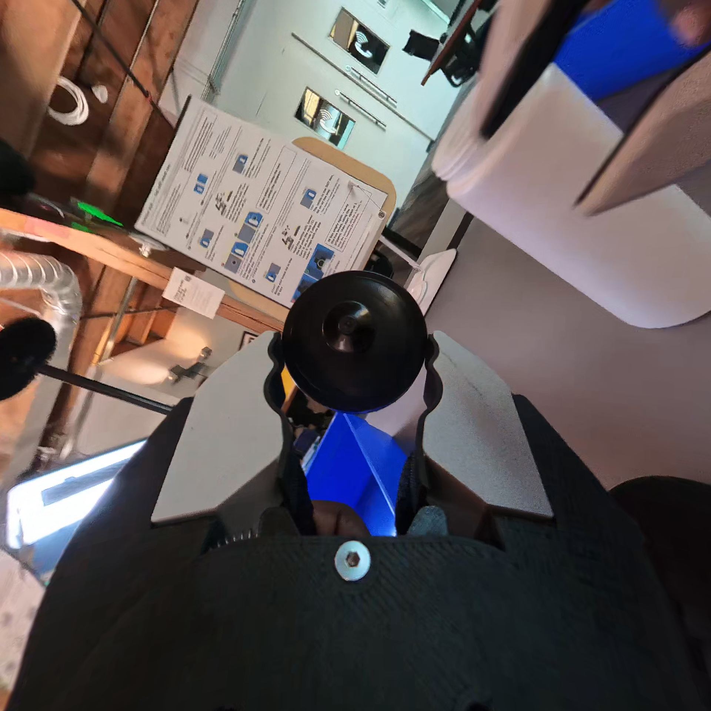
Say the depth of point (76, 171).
The estimated depth of point (76, 171) from the camera is 3.15 metres.
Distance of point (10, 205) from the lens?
In camera coordinates, point (10, 205) has a depth of 1.75 metres.
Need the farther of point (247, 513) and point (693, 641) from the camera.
Between point (247, 513) and point (693, 641), the greater distance from the camera belongs to point (693, 641).
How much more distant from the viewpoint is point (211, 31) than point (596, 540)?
Point (211, 31) is farther from the camera than point (596, 540) by 3.61 metres.
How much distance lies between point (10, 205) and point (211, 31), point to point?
The vector from point (10, 205) to point (211, 31) has a length of 3.65 metres.
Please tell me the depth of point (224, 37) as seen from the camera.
The depth of point (224, 37) is 3.68 metres.
